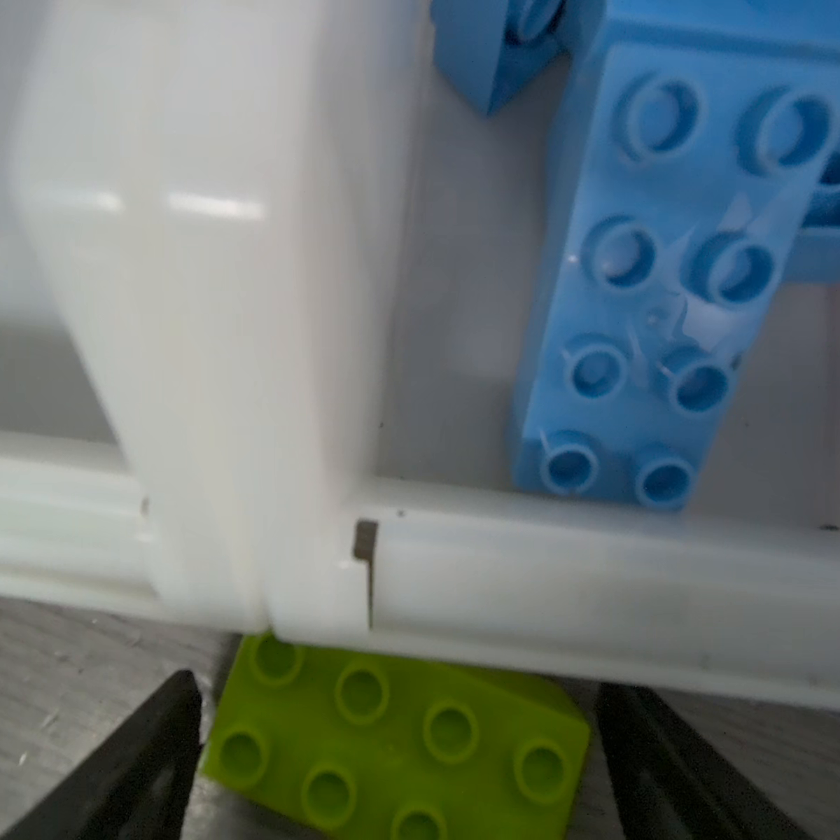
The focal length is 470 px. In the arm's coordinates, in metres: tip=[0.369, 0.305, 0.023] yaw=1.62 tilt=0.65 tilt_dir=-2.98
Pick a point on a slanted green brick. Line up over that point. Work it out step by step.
Slanted green brick: pixel (393, 750)
Where the gripper would land: (400, 691)
Gap right in the picture ≈ 0.000 m
Gap up in the picture ≈ -0.005 m
Picture right, in the arm's axes = (cos(yaw), sin(yaw)) = (cos(1.62), sin(1.62)) = (-0.049, 0.999)
Picture up, in the arm's axes = (-sin(yaw), cos(yaw)) = (-0.999, -0.049)
Move = gap right * picture right + gap up * picture up = 0.000 * (-0.049, 0.999) + (-0.005) * (-0.999, -0.049) = (0.005, 0.000) m
Target = tip + move = (0.369, 0.305) + (0.005, 0.000) = (0.374, 0.305) m
Length of the move = sqrt(0.005^2 + 0.000^2) = 0.005 m
Lined up already (within 0.02 m)? 0.005 < 0.02, so yes
